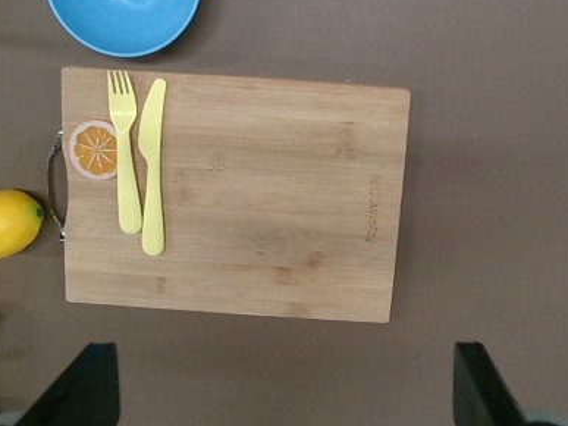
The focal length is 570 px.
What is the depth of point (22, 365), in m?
0.596
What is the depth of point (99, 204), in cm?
55.3
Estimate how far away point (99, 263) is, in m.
0.564
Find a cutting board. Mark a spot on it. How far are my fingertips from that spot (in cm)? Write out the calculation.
Where the fingertips would meet: pixel (287, 355), depth: about 16.4 cm
Cutting board: pixel (284, 169), depth: about 54.7 cm
Forward = object depth - fingertip depth = 54.7 - 16.4 = 38.3 cm
Right of the fingertips: about -2.7 cm
Down from the fingertips: about -3.4 cm
Total distance = sqrt(forward^2 + right^2 + down^2) = sqrt(38.3^2 + (-2.7)^2 + (-3.4)^2) = 38.5 cm
